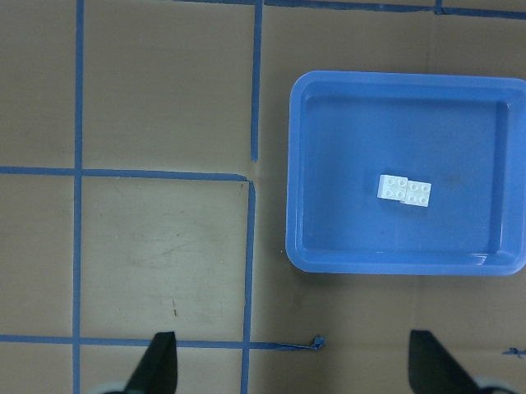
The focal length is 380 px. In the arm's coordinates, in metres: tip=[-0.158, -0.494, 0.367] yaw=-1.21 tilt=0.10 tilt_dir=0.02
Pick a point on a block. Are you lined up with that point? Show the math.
Block: pixel (391, 188)
Spot straight below the gripper: (267, 234)
Gap right in the image ~ 0.170 m
Gap up in the image ~ 0.062 m
Image right, in the arm's axes = (cos(yaw), sin(yaw)) = (cos(-1.21), sin(-1.21)) = (0.353, -0.936)
Image up, in the arm's axes = (-sin(yaw), cos(yaw)) = (0.936, 0.353)
Move = gap right * image right + gap up * image up = 0.170 * (0.353, -0.936) + 0.062 * (0.936, 0.353) = (0.118, -0.137) m
New position = tip + move = (-0.158, -0.494) + (0.118, -0.137) = (-0.040, -0.631) m
Distance to move = sqrt(0.118**2 + (-0.137)**2) = 0.181 m
Lined up (within 0.02 m)? 0.181 >= 0.02, so no
